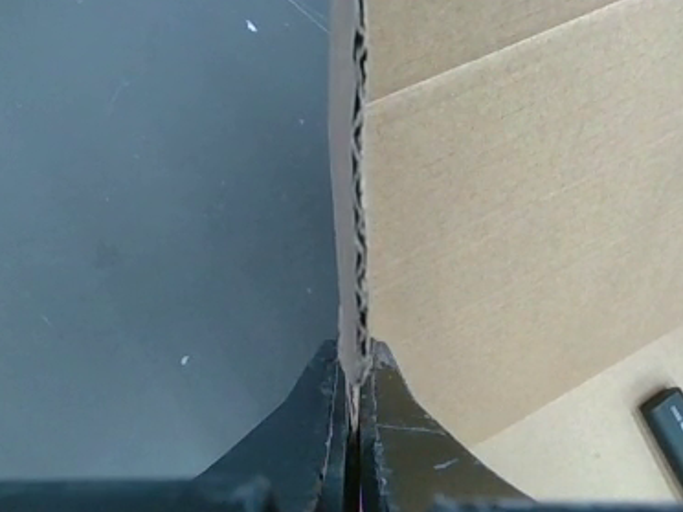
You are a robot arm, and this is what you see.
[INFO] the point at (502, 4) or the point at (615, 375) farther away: the point at (615, 375)
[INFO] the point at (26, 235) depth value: 12 in
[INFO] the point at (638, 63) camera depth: 7 in
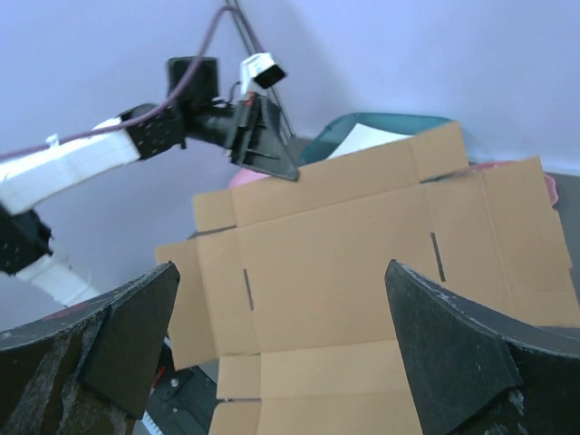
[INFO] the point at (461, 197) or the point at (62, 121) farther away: the point at (62, 121)
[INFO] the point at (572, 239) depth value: 23 in
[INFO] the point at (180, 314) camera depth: 20 in
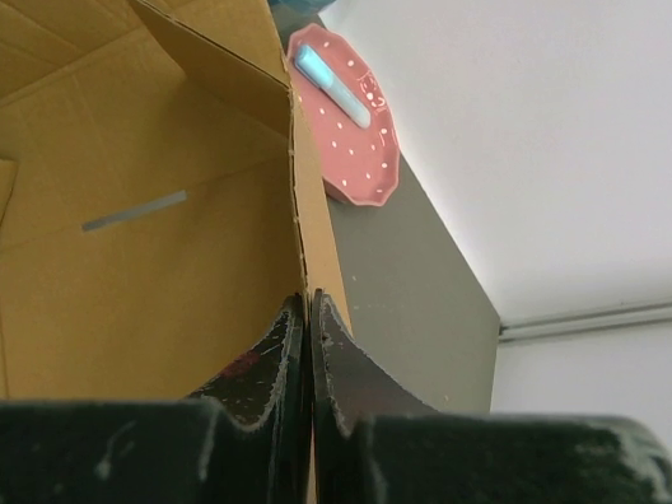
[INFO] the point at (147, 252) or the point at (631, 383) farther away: the point at (631, 383)
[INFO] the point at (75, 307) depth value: 9 in
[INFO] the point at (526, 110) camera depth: 23 in
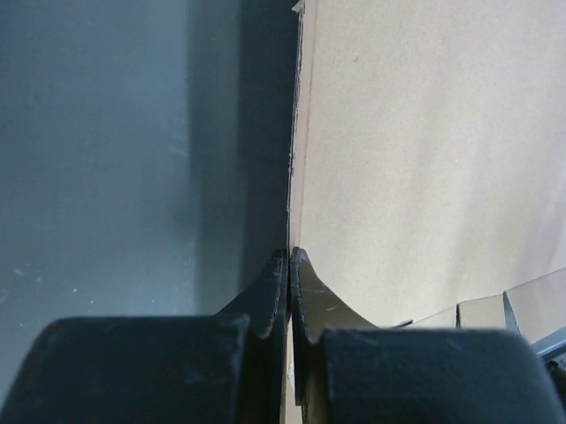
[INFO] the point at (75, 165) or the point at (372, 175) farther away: the point at (372, 175)
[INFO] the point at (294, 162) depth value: 7 in
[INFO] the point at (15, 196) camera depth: 5 in
